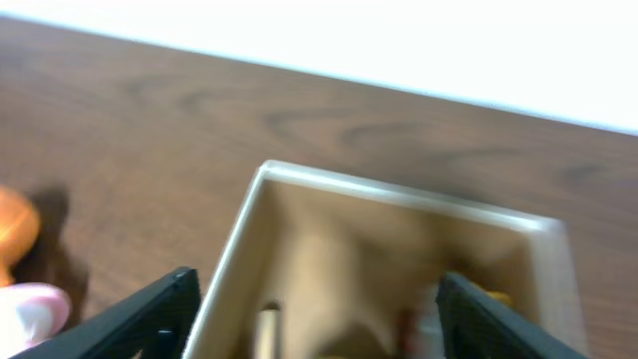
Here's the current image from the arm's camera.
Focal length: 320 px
Is the toy at (18, 213) right of the gripper or left of it? -> left
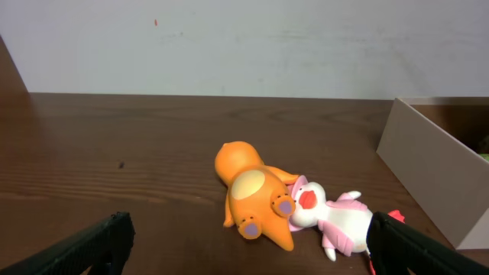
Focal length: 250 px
Is the white duck toy at (341, 217) right of the gripper or left of it? -> right
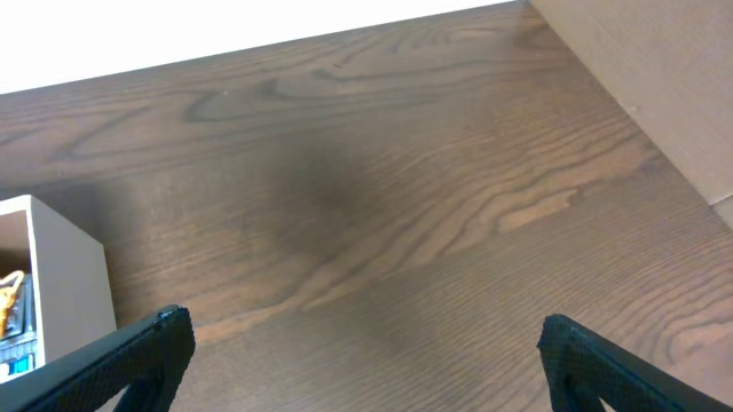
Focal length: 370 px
Is the box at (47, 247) right of the gripper or left of it? -> left
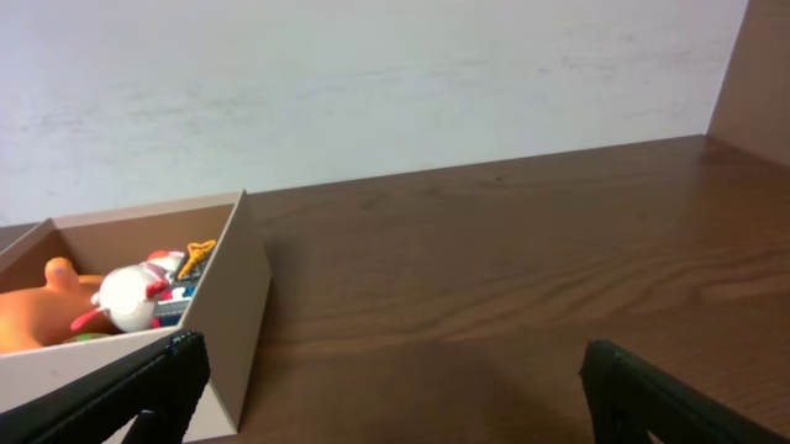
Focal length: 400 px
Is the box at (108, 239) right of the gripper or left of it? -> left
